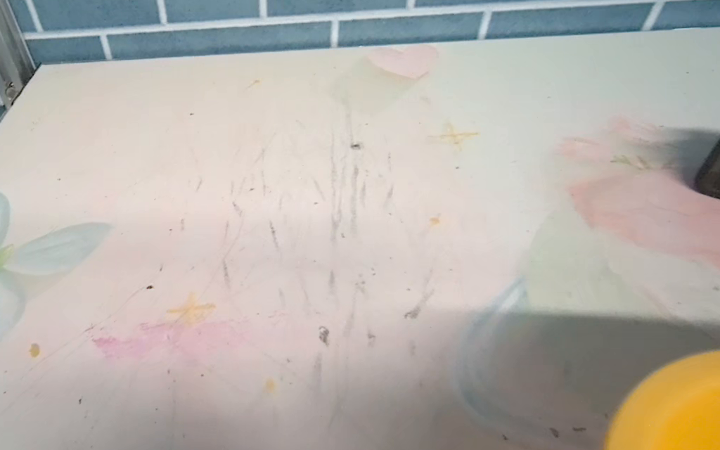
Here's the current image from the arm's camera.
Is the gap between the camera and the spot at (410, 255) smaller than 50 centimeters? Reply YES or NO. YES.
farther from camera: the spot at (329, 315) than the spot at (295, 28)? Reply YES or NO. NO.
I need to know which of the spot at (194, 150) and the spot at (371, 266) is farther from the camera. spot at (194, 150)
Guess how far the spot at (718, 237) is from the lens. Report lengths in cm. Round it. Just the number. 28
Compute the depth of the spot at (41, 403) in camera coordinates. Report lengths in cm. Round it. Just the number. 18
